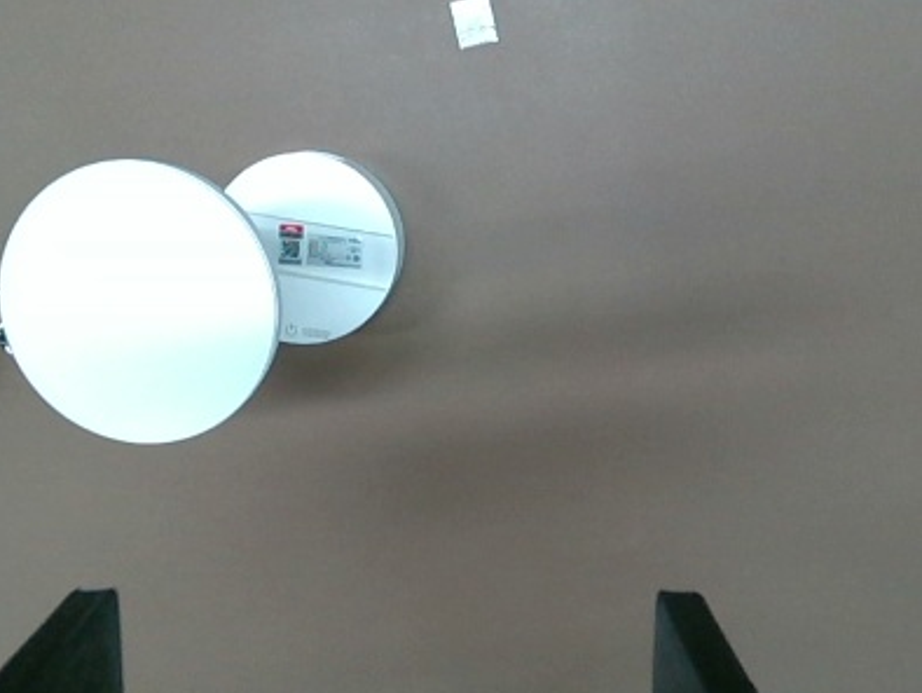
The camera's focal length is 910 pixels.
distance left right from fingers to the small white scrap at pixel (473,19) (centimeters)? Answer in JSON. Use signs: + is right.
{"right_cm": 2.6}
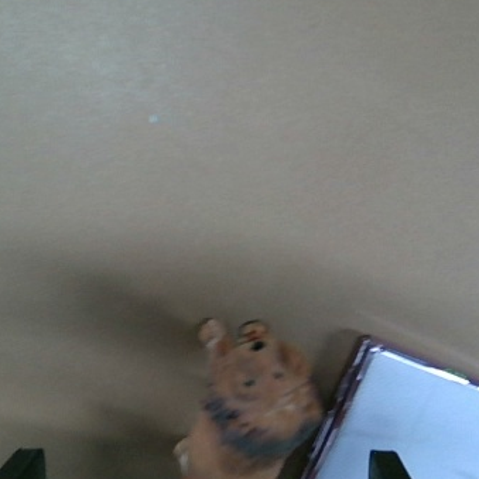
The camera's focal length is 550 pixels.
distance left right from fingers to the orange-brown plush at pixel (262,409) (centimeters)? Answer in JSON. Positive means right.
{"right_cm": 1.6}
